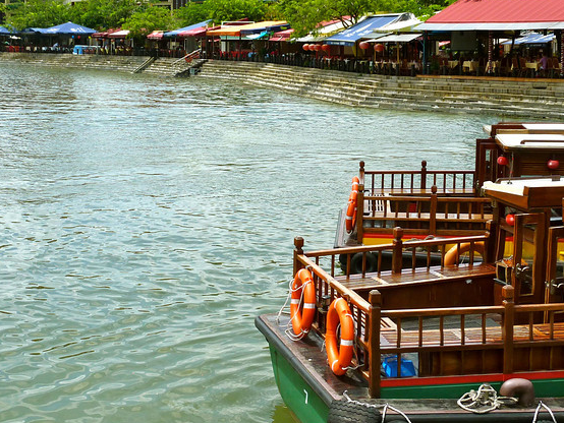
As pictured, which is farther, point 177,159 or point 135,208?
point 177,159

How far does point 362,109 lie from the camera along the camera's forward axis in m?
37.8

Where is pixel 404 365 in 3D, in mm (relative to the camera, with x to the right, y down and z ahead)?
(832, 1047, 7311)

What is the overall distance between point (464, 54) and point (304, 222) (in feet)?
87.6

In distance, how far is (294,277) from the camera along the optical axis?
8250 mm

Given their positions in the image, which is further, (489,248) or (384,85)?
(384,85)

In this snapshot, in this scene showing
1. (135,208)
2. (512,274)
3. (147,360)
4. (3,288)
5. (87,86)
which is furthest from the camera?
(87,86)

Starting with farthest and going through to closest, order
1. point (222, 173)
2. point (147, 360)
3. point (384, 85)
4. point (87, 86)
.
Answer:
point (87, 86) > point (384, 85) > point (222, 173) > point (147, 360)

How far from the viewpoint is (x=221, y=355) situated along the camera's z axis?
9.75 meters

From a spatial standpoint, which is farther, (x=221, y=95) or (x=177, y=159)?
(x=221, y=95)

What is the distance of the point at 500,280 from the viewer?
28.6ft

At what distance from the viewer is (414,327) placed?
834 cm

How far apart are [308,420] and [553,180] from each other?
2.83 meters

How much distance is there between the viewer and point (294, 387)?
302 inches

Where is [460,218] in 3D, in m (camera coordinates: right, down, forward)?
(2.06, 0.08, 12.46)

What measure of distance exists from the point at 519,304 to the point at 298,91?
129 ft

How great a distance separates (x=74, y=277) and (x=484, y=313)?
21.4 ft

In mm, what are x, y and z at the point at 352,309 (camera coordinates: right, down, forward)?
(486, 675, 7390)

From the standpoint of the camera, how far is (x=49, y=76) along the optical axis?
2502 inches

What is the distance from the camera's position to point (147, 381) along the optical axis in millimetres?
9098

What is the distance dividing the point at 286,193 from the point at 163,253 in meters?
5.49

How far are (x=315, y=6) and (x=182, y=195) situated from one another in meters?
34.8

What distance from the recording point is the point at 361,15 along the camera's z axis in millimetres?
51242
